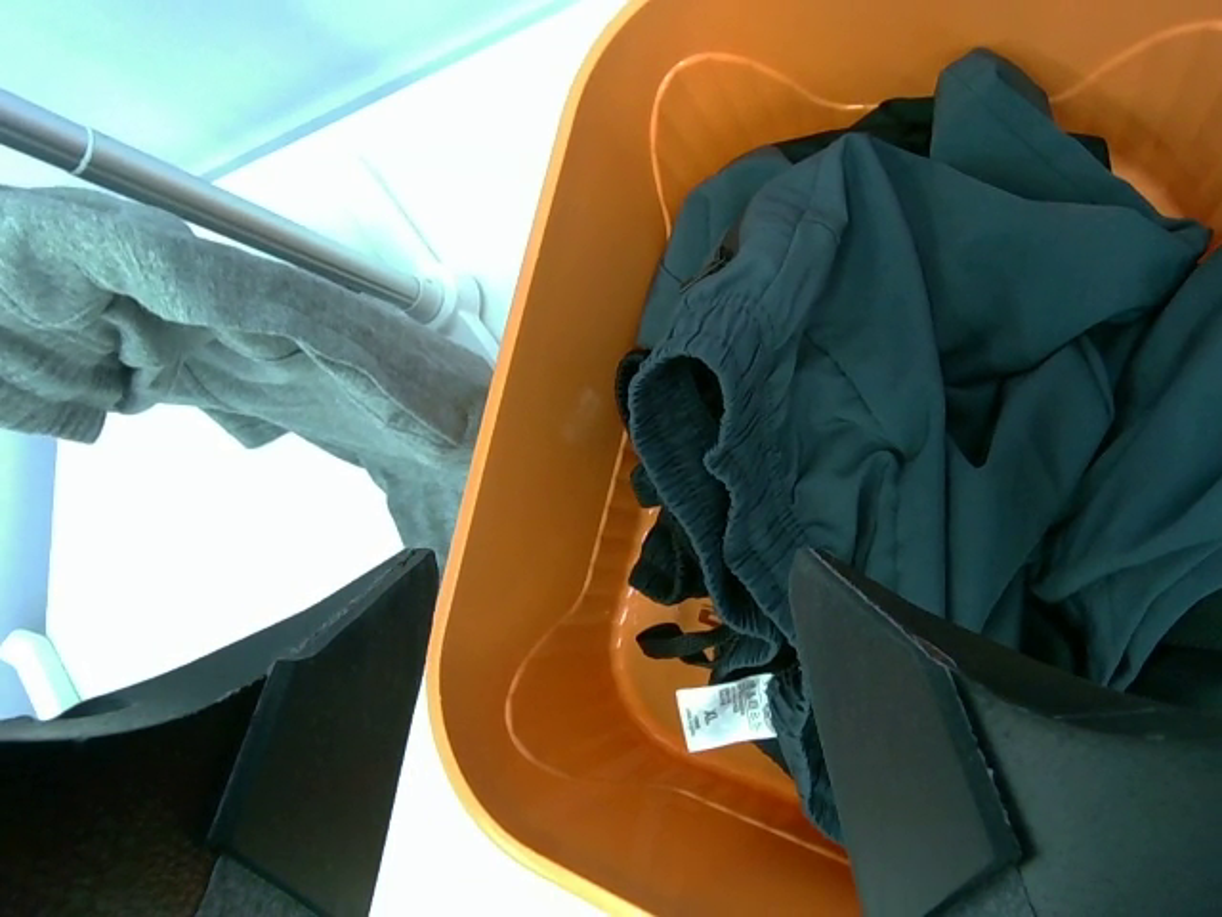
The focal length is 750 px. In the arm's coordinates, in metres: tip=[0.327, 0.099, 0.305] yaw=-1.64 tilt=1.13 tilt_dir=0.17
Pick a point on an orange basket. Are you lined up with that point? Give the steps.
Orange basket: pixel (501, 554)
Spot straight below the gripper: (859, 596)
Offset right in the picture ≈ -0.134 m
Offset up in the picture ≈ 0.019 m
Picture right, in the arm's axes = (cos(yaw), sin(yaw)) = (cos(-1.64), sin(-1.64)) = (-0.069, -0.998)
Picture up, in the arm's axes = (-sin(yaw), cos(yaw)) = (0.998, -0.069)
Move = offset right · picture right + offset up · picture up = -0.134 · (-0.069, -0.998) + 0.019 · (0.998, -0.069) = (0.028, 0.132) m
Target = tip + move = (0.327, 0.099) + (0.028, 0.132) = (0.355, 0.231) m
Distance to move = √(0.028² + 0.132²) = 0.135 m
Lined up (within 0.02 m)? 0.135 ≥ 0.02, so no
